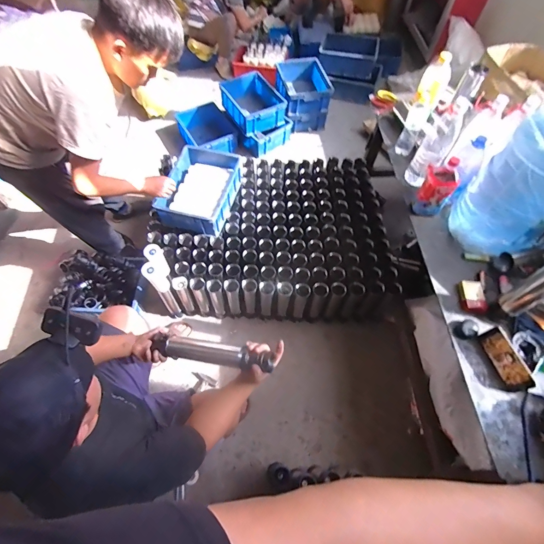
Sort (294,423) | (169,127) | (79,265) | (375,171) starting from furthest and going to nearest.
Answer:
(169,127) > (375,171) > (79,265) > (294,423)

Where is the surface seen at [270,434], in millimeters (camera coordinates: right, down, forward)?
(-9, 697, 1391)

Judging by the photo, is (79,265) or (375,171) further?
(375,171)

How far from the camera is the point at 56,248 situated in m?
1.869

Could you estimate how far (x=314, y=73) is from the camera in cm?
248.4

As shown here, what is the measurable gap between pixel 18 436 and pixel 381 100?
1.775 metres

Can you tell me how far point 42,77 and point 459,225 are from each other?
134.3cm

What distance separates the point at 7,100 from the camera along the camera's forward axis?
2.950 ft

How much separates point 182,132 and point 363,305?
6.142 ft

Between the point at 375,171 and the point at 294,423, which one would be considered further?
the point at 375,171

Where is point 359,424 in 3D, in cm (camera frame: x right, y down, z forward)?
(38.0, 66.4, 144.0)

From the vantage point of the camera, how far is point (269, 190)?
5.640ft

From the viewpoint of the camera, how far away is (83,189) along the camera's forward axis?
1.039 m

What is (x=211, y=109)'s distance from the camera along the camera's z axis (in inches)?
94.01

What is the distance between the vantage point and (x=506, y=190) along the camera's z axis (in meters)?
0.993

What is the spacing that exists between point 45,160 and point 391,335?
1600 millimetres

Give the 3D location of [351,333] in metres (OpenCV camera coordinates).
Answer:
(0.364, 0.284, 1.535)

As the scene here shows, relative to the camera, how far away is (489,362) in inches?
37.22

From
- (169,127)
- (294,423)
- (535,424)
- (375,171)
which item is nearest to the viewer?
(535,424)

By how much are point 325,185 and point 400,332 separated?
0.827 metres

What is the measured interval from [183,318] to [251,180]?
2.679 ft

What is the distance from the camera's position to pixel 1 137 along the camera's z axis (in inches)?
38.81
